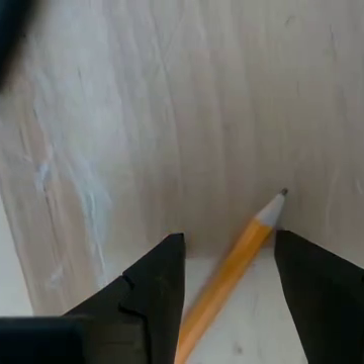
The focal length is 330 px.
- From where the fingers are now, what move reaches the orange pencil located at x=232, y=260? Give all three directions.
- Right by 0.1 cm, down by 0.2 cm, back by 0.8 cm
